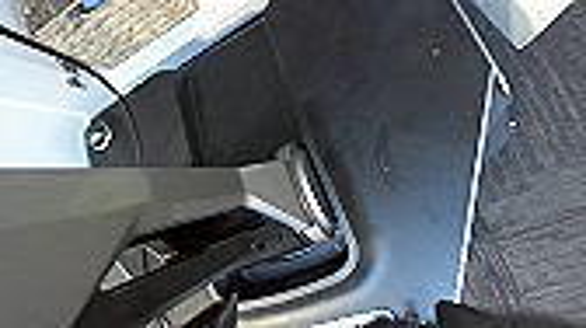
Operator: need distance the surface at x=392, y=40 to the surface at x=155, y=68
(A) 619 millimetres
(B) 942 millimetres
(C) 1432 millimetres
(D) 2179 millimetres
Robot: A
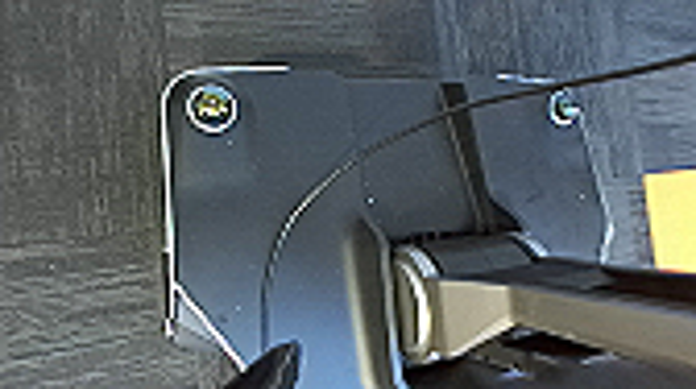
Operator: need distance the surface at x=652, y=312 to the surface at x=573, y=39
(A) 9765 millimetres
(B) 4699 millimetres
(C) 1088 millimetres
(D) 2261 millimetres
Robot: C
